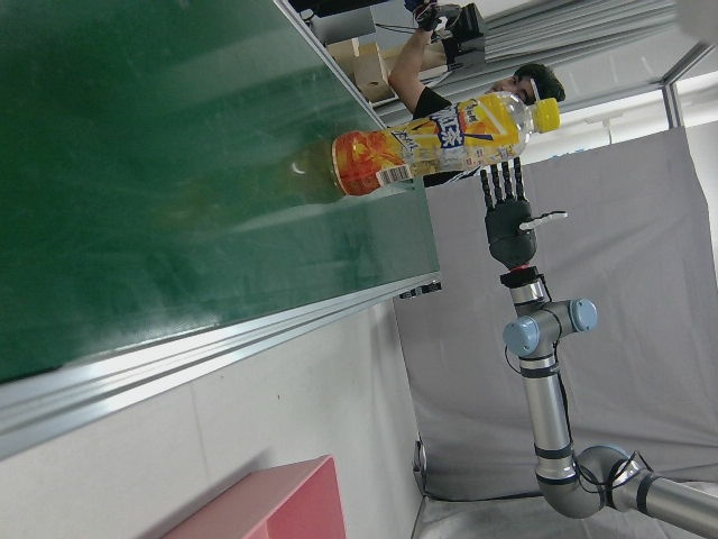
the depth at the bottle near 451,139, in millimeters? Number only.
518

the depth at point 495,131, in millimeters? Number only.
512

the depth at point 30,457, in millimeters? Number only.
360

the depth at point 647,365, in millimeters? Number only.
1474

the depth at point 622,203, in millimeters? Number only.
1477

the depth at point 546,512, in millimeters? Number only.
1415

